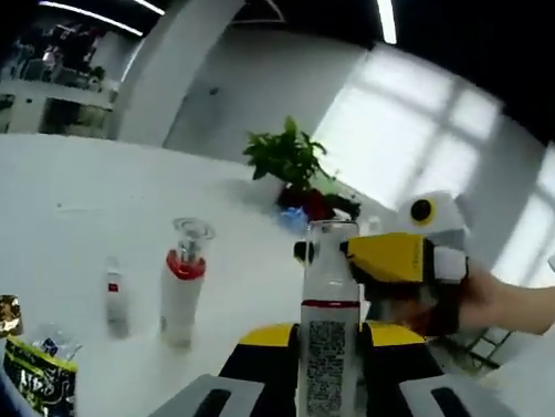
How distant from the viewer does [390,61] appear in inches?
78.04

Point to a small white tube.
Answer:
(114,295)

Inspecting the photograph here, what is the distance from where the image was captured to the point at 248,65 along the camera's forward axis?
2.712m

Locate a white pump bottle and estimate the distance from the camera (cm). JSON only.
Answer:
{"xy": [184, 284], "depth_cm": 21.6}

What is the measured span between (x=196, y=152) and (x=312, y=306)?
3.276 meters

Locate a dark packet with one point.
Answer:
(42, 376)

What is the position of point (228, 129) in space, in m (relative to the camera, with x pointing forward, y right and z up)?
(2.818, -0.651, 0.986)

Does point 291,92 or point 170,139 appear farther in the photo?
point 170,139

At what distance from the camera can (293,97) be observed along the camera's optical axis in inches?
97.05

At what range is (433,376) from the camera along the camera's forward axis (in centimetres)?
4.7

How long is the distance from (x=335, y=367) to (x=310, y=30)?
10.858ft

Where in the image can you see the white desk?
[80,196]

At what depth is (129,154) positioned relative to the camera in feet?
2.665

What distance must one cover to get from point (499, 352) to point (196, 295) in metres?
3.060

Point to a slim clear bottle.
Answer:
(328, 327)

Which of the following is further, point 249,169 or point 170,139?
point 170,139

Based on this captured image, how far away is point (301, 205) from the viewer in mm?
1031

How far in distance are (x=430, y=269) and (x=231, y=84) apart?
325.8cm

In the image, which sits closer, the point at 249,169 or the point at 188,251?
the point at 188,251

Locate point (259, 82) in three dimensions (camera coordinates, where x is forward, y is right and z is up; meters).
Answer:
(2.639, -0.293, 1.572)

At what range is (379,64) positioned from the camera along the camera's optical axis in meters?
2.042

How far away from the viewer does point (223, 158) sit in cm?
288.2

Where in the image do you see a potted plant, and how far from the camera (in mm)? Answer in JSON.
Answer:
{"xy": [292, 166], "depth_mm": 916}
